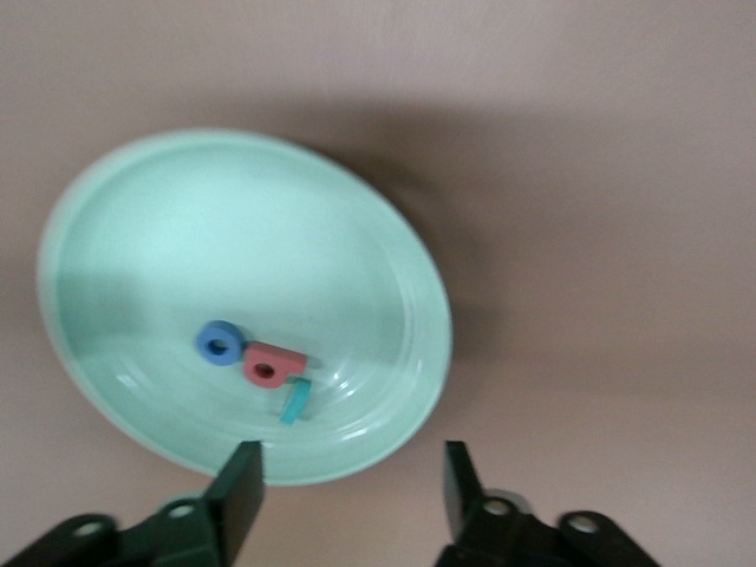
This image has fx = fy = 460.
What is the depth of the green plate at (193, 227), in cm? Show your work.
Real span ≈ 20.1 cm
Opposite edges: (38, 271), (450, 341)
Apparent span = sqrt((450 - 38)^2 + (341 - 271)^2) = 418 px
Distance = focal length * real span / apparent span = 460 * 20.1 / 418 = 22.1 cm
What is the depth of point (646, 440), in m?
0.28
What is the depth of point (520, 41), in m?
0.18
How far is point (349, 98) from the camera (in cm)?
19.9
